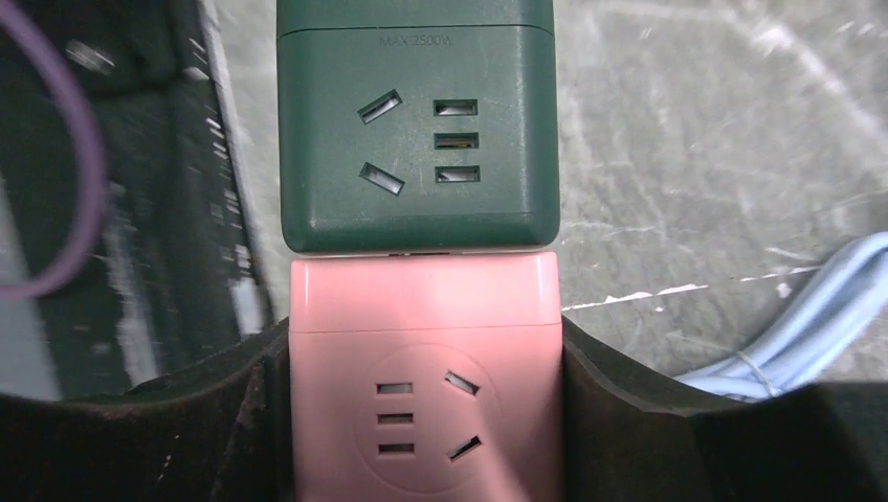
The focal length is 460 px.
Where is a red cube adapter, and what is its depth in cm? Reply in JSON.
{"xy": [426, 332], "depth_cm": 9.4}
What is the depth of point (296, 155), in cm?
8.6
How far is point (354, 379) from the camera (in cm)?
9.3
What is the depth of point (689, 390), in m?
0.07
